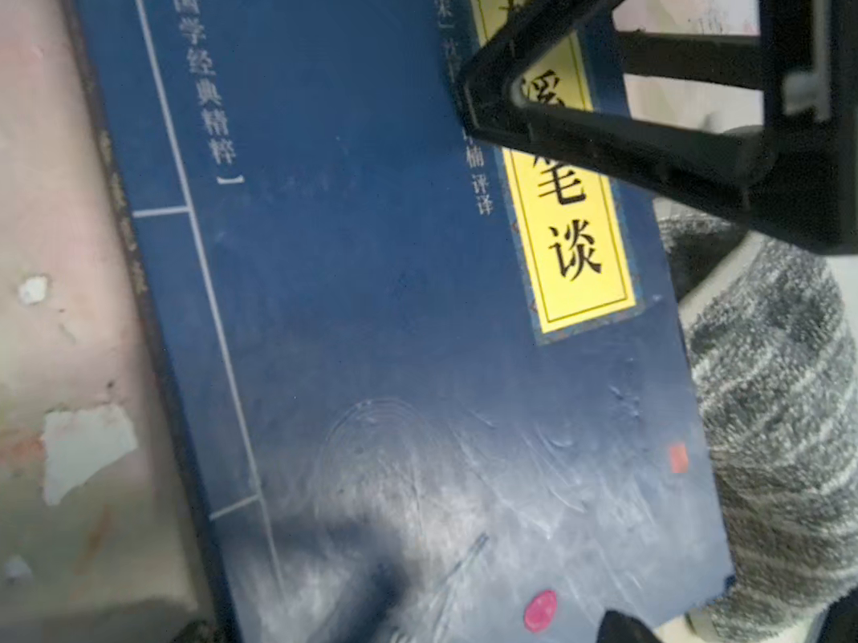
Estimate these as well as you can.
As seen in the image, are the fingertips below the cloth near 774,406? yes
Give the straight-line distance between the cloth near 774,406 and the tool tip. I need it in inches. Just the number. 5.3
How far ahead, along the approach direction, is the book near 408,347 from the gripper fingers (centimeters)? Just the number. 3.9
